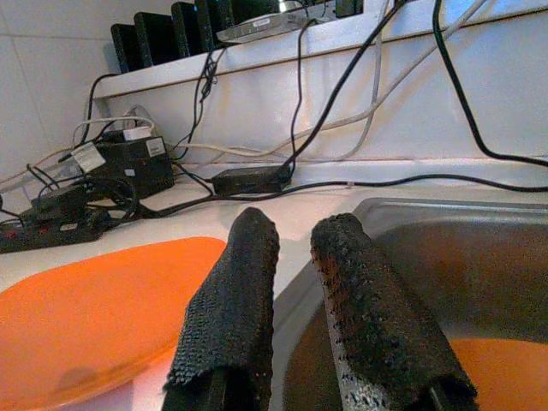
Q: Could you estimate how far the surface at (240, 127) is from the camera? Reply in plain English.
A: As far as I can tell, the surface at (240, 127) is 60.7 cm from the camera.
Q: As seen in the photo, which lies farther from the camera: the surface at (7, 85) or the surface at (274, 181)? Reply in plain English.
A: Of the surface at (7, 85) and the surface at (274, 181), the more remote from the camera is the surface at (7, 85).
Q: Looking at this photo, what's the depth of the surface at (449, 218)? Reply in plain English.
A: Along the camera's viewing axis, the surface at (449, 218) is 37.9 cm out.
